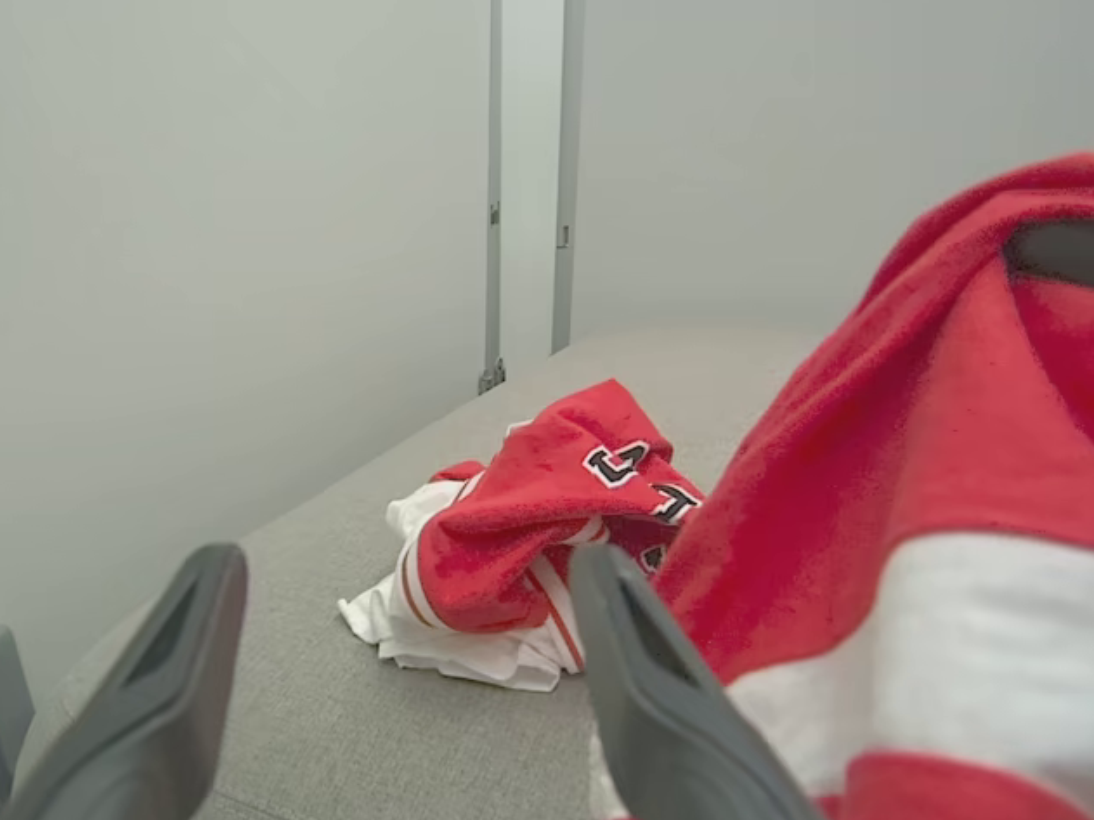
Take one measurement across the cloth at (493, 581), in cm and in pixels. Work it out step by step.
Physical size ~ 16.3 cm
Endpoints: (380, 654), (673, 466)
Size in pixels = sqrt((673 - 380)**2 + (654 - 466)**2) = 348 px
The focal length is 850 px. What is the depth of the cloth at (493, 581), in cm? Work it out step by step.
Depth = focal length * physical size / size in pixels = 850 * 16.3 / 348 = 39.8 cm
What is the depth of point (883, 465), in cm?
13.9
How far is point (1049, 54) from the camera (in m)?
0.953
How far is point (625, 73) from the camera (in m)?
1.209
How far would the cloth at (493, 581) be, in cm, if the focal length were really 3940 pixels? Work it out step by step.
Depth = focal length * physical size / size in pixels = 3940 * 16.3 / 348 = 184.5 cm
